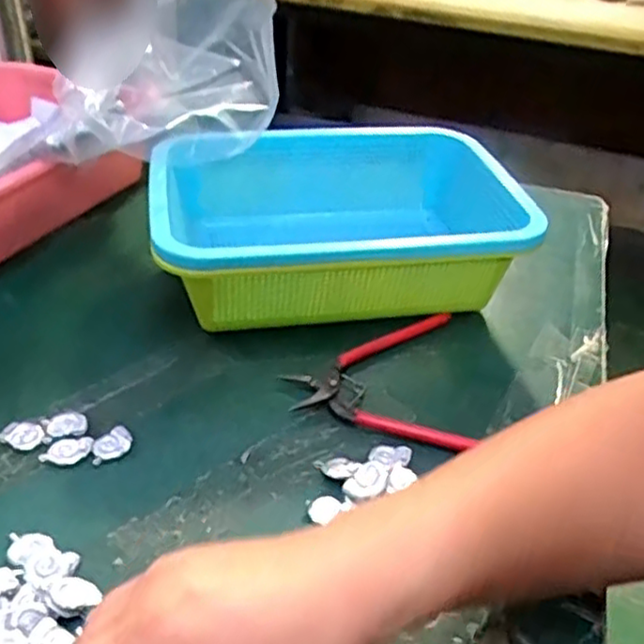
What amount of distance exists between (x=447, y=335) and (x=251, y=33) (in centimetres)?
28.1

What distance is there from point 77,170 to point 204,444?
0.268 metres

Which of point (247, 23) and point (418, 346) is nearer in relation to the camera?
point (418, 346)

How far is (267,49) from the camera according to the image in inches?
20.37

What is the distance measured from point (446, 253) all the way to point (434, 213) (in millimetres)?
163

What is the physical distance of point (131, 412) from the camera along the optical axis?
0.420 meters

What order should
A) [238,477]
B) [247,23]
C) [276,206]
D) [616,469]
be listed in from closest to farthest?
[616,469]
[238,477]
[247,23]
[276,206]

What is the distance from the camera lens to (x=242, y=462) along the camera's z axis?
394 mm

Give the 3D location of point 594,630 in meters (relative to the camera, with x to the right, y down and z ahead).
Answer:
(0.126, 0.143, 0.320)

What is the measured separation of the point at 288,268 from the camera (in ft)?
1.414

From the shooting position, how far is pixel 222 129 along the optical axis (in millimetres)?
496

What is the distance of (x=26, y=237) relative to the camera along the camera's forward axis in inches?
21.42

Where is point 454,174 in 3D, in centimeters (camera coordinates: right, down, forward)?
(11.0, -12.3, 57.3)

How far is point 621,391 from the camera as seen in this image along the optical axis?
1.040 ft

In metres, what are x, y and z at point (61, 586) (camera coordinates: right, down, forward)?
(-0.120, 0.121, 0.317)

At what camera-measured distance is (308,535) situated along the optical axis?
25.9cm

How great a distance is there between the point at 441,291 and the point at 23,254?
1.097 feet

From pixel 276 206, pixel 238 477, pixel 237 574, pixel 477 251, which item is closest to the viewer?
pixel 237 574

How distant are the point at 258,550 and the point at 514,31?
1.222 m

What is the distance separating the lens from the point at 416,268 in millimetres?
453

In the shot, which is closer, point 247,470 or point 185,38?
point 247,470

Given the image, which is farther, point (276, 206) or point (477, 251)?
point (276, 206)

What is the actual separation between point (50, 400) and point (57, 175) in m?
0.199
